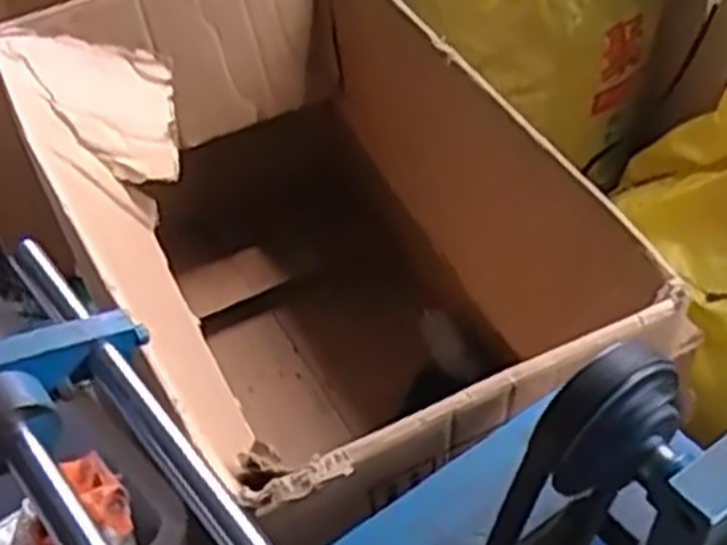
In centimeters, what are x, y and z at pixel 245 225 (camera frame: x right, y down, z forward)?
(-12.1, -4.8, 101.3)

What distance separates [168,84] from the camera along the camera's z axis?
0.894m

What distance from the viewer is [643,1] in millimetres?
1148

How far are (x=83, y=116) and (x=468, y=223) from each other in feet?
1.111

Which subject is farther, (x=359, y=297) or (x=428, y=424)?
(x=359, y=297)

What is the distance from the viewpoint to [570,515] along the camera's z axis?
47.0cm

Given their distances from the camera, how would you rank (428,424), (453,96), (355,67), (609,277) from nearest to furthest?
(428,424) < (609,277) < (453,96) < (355,67)

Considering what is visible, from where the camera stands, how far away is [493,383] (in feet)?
1.842

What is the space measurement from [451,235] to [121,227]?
0.260 meters

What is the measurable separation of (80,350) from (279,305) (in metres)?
0.566

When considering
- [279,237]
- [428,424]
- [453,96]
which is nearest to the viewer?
[428,424]

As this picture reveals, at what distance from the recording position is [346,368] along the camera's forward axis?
95.2 centimetres

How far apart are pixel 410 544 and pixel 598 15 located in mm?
765

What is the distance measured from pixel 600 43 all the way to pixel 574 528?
2.466 feet

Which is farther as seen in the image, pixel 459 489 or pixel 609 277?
pixel 609 277

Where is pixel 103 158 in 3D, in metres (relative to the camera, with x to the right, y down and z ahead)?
(-0.216, -0.094, 0.821)

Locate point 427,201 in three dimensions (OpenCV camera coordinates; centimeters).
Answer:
(5.3, -5.8, 82.2)

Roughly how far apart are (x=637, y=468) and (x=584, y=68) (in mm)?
812

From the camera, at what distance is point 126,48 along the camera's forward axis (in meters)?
0.896

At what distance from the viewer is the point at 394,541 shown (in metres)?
0.469

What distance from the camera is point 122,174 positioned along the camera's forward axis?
2.738 feet

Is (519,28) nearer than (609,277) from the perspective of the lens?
No

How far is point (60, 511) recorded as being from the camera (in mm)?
387
